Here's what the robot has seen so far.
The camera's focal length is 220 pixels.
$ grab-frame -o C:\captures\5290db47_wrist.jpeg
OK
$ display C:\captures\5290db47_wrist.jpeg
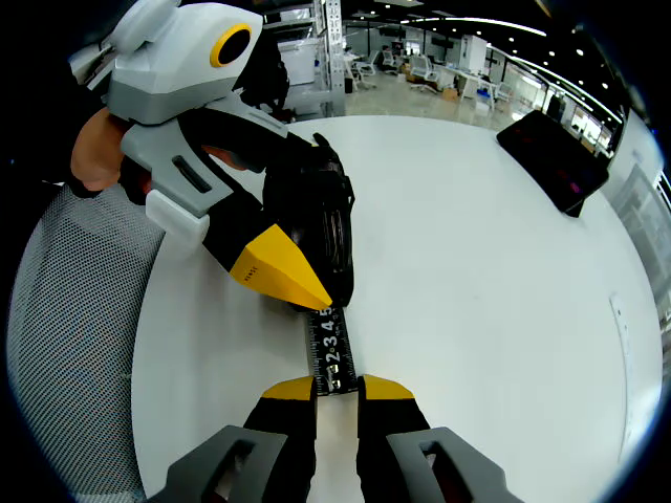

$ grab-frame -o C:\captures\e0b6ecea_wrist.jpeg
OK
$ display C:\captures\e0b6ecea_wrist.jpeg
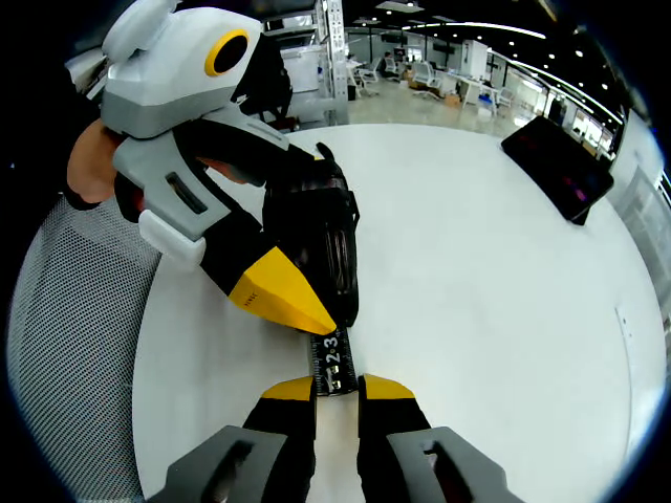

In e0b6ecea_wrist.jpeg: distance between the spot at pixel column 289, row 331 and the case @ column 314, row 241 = 7.5 cm
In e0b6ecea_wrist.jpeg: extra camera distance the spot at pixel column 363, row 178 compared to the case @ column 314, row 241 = 14.2 cm
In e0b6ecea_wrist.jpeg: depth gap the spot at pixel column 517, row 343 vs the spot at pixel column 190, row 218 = 5.3 cm
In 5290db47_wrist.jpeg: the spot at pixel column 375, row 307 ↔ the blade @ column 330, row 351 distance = 5.6 cm
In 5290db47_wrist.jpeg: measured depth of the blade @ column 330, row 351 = 11.8 cm
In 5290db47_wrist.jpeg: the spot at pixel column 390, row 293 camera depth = 16.6 cm
